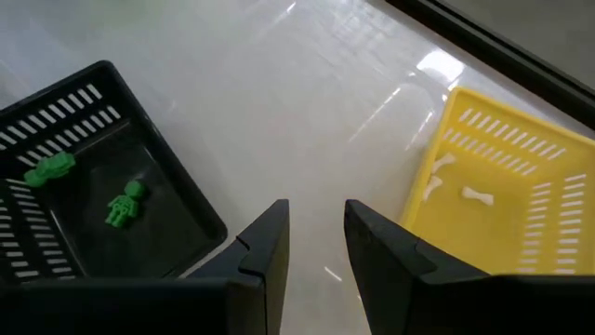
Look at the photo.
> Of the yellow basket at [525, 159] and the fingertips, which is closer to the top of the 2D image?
the yellow basket at [525, 159]
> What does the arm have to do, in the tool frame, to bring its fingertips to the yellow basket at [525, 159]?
right by 168 millimeters, down by 22 millimeters, forward by 124 millimeters
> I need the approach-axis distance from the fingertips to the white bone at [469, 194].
120 millimeters
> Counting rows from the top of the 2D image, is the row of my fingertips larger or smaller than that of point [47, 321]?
smaller
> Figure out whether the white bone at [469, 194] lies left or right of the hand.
right
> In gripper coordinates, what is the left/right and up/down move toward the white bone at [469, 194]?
right by 127 millimeters, down by 50 millimeters
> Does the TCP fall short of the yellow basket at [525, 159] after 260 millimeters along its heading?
no
